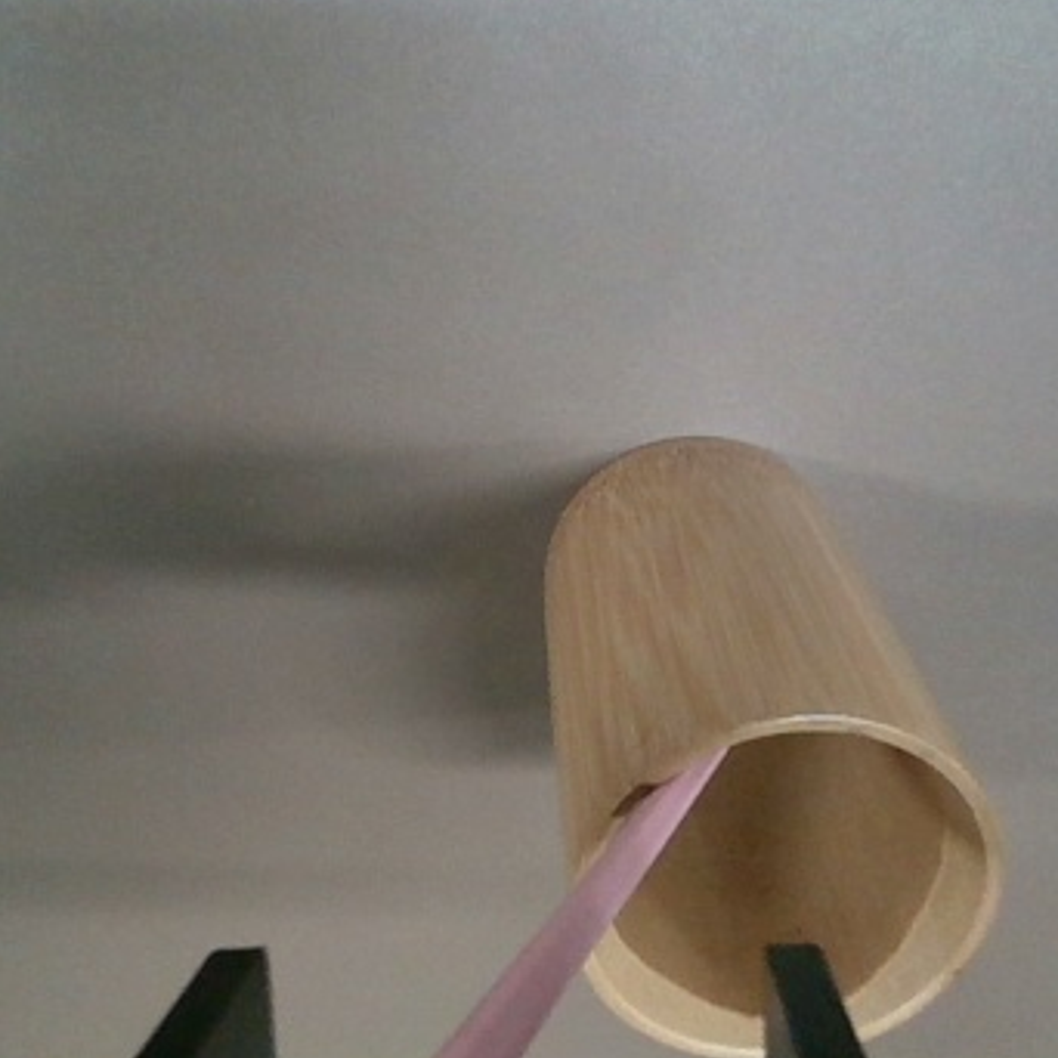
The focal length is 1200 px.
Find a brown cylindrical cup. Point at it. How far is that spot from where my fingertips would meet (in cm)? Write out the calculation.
Where the fingertips would meet: pixel (519, 988), depth ≈ 16.4 cm
Brown cylindrical cup: pixel (709, 617), depth ≈ 22.5 cm
Forward = object depth - fingertip depth = 22.5 - 16.4 = 6.1 cm
Right of the fingertips ≈ 3.2 cm
Down from the fingertips ≈ -4.8 cm
Total distance = √(forward² + right² + down²) = √(6.1² + 3.2² + (-4.8)²) = 8.4 cm
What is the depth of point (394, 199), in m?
0.272
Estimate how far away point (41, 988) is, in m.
0.378
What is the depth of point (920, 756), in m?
0.198
